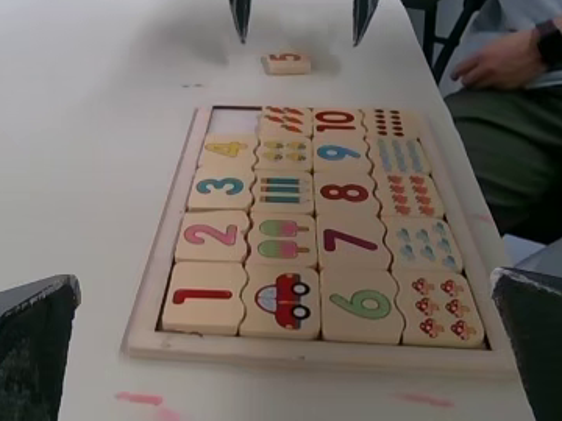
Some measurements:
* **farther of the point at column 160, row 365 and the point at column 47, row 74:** The point at column 47, row 74.
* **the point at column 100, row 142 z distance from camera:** 32.4 centimeters.
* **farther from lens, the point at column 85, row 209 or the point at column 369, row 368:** The point at column 85, row 209.
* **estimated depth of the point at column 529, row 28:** 101.0 centimeters.
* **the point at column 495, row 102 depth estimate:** 94.7 centimeters.
